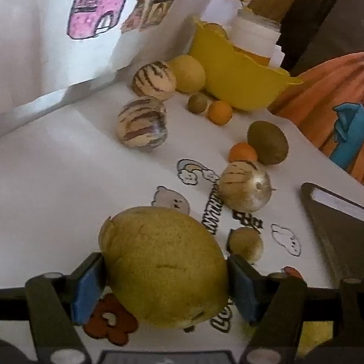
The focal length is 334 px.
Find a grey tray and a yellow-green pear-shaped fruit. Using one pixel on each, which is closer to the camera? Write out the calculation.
Grey tray: pixel (356, 242), depth ≈ 38.5 cm
Yellow-green pear-shaped fruit: pixel (163, 264), depth ≈ 12.6 cm
Comparison: 12.6 < 38.5
Answer: yellow-green pear-shaped fruit
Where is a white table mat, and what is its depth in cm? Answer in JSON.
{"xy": [5, 210], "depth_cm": 18.0}
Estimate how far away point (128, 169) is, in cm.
27.5
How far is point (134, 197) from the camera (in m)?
0.253
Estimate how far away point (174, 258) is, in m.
0.128
